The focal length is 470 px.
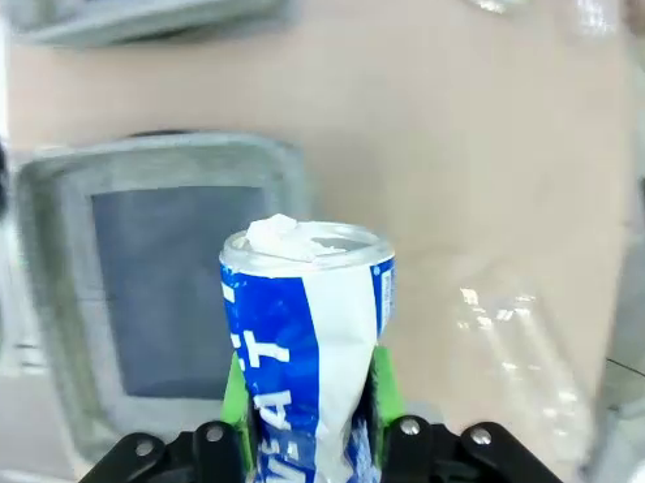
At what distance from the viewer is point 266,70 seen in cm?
36.5

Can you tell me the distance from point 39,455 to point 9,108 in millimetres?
831

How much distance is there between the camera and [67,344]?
364 mm

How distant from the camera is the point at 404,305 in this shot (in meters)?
0.411

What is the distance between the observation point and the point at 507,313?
41.4 centimetres

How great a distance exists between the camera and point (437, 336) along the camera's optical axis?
1.372ft

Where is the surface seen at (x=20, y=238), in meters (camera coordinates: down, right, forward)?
(-0.002, -0.229, 0.307)

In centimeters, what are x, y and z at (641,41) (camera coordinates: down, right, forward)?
(-63.2, 101.6, 115.0)

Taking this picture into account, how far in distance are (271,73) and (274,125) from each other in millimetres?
43

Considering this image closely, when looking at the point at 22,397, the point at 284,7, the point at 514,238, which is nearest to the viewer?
the point at 284,7

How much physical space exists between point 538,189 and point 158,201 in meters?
0.331

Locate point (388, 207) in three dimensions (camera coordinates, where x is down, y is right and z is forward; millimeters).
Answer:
(-28, 56, 391)

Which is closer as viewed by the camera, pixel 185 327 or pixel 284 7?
pixel 284 7

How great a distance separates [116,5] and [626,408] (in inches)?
76.16

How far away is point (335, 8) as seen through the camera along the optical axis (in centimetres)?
35.3

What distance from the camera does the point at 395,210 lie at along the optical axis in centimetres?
39.2

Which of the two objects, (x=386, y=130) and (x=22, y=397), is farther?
(x=22, y=397)

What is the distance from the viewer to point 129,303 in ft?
1.312

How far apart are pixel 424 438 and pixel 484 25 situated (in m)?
0.362

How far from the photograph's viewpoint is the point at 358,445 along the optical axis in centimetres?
12.8

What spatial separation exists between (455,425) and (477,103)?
31.0 centimetres

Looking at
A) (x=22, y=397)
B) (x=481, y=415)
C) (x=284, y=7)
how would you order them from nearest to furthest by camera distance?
(x=284, y=7) < (x=481, y=415) < (x=22, y=397)

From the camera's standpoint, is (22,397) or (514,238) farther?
(22,397)
